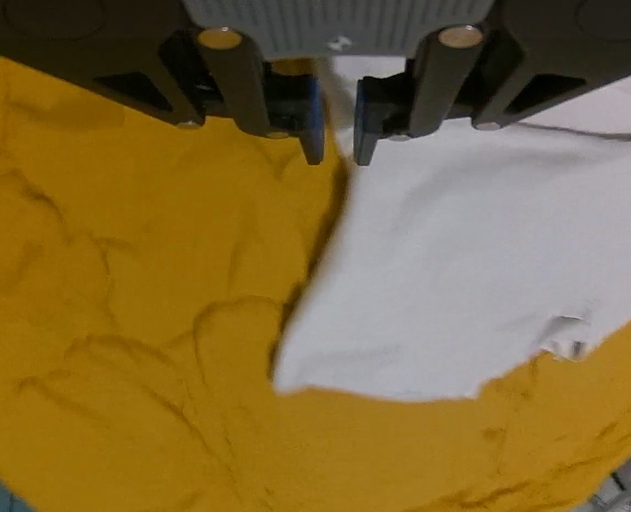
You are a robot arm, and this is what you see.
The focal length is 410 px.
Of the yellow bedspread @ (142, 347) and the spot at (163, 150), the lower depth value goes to the spot at (163, 150).
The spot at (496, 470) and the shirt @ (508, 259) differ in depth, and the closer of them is the shirt @ (508, 259).
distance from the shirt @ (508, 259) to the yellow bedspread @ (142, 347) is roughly 9.6 in
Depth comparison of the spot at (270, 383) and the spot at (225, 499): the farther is the spot at (225, 499).
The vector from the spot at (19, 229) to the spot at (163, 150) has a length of 3.4 in.
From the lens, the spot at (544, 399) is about 18.0 in away.
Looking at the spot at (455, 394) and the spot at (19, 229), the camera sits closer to the spot at (19, 229).
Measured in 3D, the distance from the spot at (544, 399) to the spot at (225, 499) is 16.4 in.
